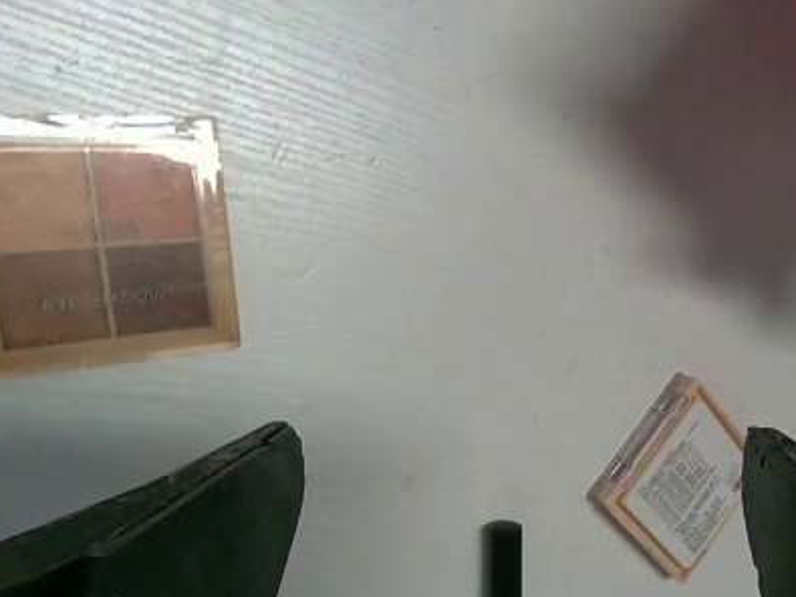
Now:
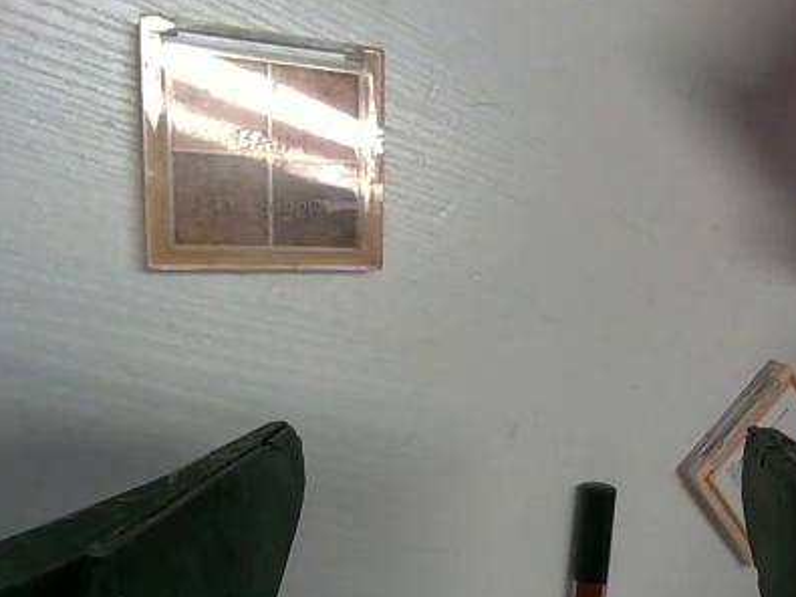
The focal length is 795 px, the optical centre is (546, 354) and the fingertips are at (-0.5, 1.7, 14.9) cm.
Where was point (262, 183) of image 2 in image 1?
[95, 275]
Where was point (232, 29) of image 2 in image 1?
[41, 113]
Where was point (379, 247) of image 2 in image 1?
[236, 321]
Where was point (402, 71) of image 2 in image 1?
[243, 133]
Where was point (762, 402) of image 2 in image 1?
[671, 418]
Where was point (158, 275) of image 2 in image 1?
out of view
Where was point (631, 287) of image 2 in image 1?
[521, 322]
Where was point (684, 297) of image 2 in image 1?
[578, 325]
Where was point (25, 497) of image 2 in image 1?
out of view
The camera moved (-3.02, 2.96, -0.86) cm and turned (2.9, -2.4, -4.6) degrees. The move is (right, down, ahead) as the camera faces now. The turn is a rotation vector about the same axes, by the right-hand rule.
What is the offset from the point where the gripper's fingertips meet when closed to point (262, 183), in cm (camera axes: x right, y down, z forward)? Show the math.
In image 1: (95, 275)
Lens distortion: small
Without the rotation = (95, 275) rotated by (-2.9, 2.4, 4.6) degrees = (146, 283)
Shift in x = 146 - 262 = -116 px
Pixels from centre = 146 - 546 = -400 px
Depth = (focal length * move right - pixels from centre * move ahead) / shift = (795 * (-3.02) - (-400) * (-0.86)) / (-116) = (-2400.9 - 344) / (-116) = -2744.9 / (-116) = 23.7 cm
Right of the camera = (x - centre x) * depth / focal length = (262 - 546) * 23.7 / 795 = -8.5 cm
Down from the camera = (y - centre y) * depth / focal length = (183 - 354) * 23.7 / 795 = -5.1 cm
Offset = (right, down, depth) - fingertips = (-8.5, -5.1, 23.7) - (-0.5, 1.7, 14.9) = (-8.0, -6.8, 8.8) cm
Between the fingers? no
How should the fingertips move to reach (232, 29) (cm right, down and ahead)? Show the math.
In image 1: (41, 113)
Lens distortion: small
Without the rotation = (41, 113) rotated by (-2.9, 2.4, 4.6) degrees = (112, 125)
Shift in x = 112 - 232 = -120 px
Pixels from centre = 112 - 546 = -434 px
Depth = (focal length * move right - pixels from centre * move ahead) / shift = (795 * (-3.02) - (-434) * (-0.86)) / (-120) = (-2400.9 - 373.24) / (-120) = -2774.14 / (-120) = 23.1 cm
Right of the camera: about -9.2 cm
Down from the camera: about -9.6 cm
Offset = (right, down, depth) - fingertips = (-9.2, -9.6, 23.1) - (-0.5, 1.7, 14.9) = (-8.7, -11.3, 8.2) cm
Between the fingers? no
